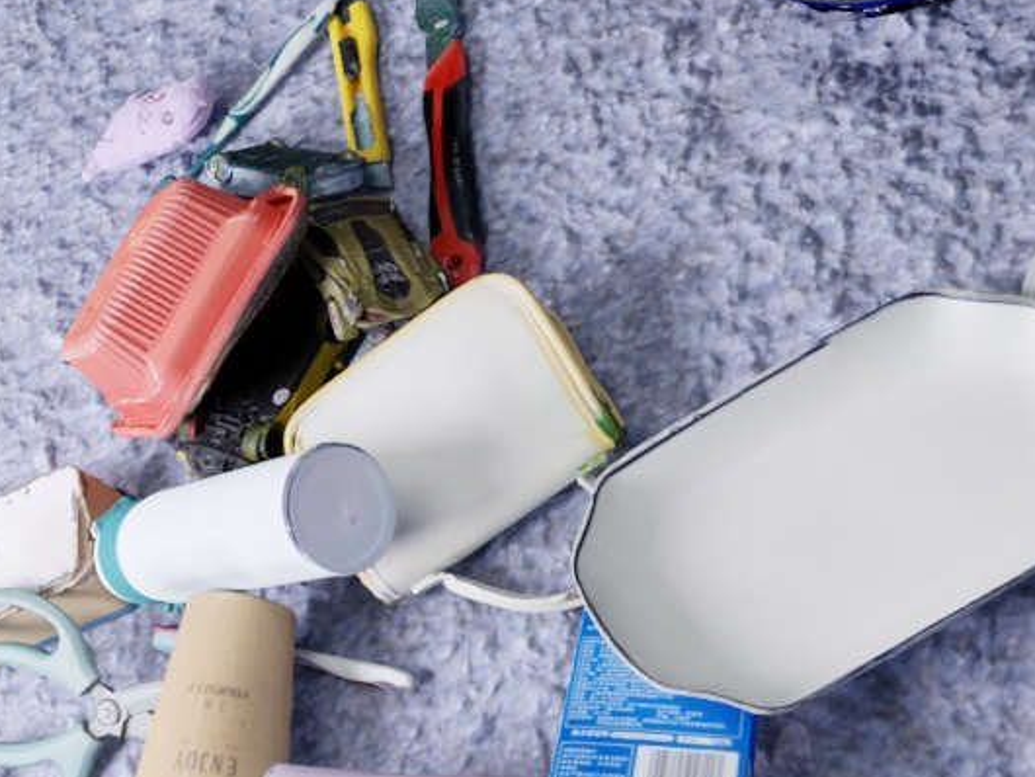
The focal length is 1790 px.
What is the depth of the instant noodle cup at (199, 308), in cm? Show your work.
Edges: (282, 183), (116, 435)
True size parallel to the image plane ~ 18.0 cm
Size in the image = sqrt((282 - 116)**2 + (435 - 183)**2) = 302 px
Distance from the camera = focal length * true size / size in the image = 1790 * 18.0 / 302 = 106.7 cm
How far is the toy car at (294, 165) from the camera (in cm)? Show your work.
Edges: (206, 166), (367, 172)
True size parallel to the image plane ~ 10.2 cm
Size in the image = sqrt((367 - 206)**2 + (172 - 166)**2) = 161 px
Distance from the camera = focal length * true size / size in the image = 1790 * 10.2 / 161 = 113.4 cm
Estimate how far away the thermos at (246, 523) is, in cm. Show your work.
Edges: (100, 575), (394, 494)
True size parallel to the image plane ~ 16.5 cm
Size in the image = sqrt((394 - 100)**2 + (575 - 494)**2) = 305 px
Distance from the camera = focal length * true size / size in the image = 1790 * 16.5 / 305 = 96.8 cm
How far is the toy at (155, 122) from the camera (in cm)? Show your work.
Edges: (87, 159), (212, 109)
True size parallel to the image plane ~ 9.2 cm
Size in the image = sqrt((212 - 87)**2 + (159 - 109)**2) = 135 px
Distance from the camera = focal length * true size / size in the image = 1790 * 9.2 / 135 = 122.0 cm
